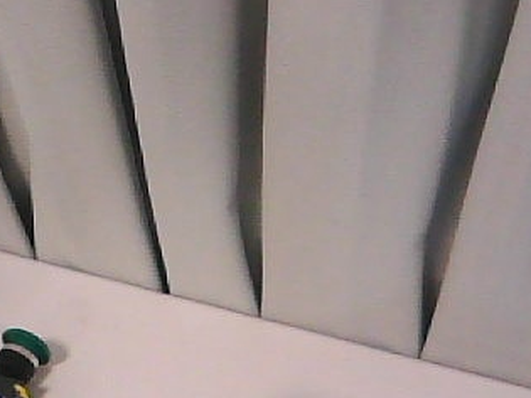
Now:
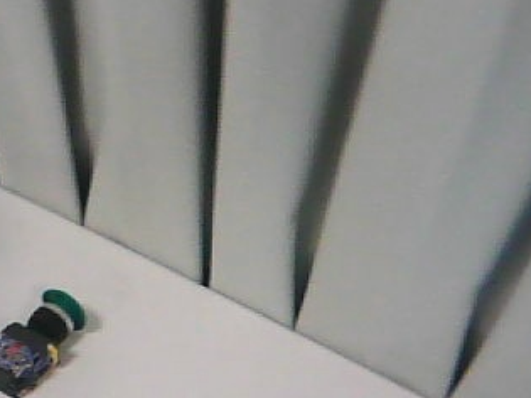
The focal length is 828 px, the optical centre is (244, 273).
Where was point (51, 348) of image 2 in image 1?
[18, 388]
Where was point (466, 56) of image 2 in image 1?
[352, 15]
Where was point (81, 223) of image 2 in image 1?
[33, 257]
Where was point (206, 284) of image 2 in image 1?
[166, 291]
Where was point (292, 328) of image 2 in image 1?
[258, 315]
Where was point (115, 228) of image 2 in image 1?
[66, 255]
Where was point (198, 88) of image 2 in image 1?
[109, 101]
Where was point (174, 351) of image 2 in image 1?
[146, 363]
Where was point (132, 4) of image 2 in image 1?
[23, 31]
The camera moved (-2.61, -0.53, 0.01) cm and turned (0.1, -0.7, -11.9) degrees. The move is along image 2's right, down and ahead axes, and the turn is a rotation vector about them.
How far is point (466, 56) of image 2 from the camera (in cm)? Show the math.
Same point in image 1: (352, 15)
Lens distortion: small
Corrected for the turn = (352, 15) rotated by (-0.1, 0.7, 11.9) degrees = (413, 45)
Parallax in x = 413 - 466 = -53 px
Pixels from centre = 413 - 244 = 169 px
Depth = (focal length * move right - pixels from centre * move ahead) / parallax = (828 * (-2.61) - 169 * 0.01) / (-53) = (-2161.08 - 1.69) / (-53) = -2162.77 / (-53) = 40.8 cm
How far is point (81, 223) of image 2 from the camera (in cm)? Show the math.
Same point in image 1: (33, 257)
Lens distortion: small
Corrected for the turn = (33, 257) rotated by (-0.1, 0.7, 11.9) degrees = (51, 216)
Parallax in x = 51 - 81 = -30 px
Pixels from centre = 51 - 244 = -193 px
Depth = (focal length * move right - pixels from centre * move ahead) / parallax = (828 * (-2.61) - (-193) * 0.01) / (-30) = (-2161.08 - (-1.93)) / (-30) = -2159.15 / (-30) = 72.0 cm
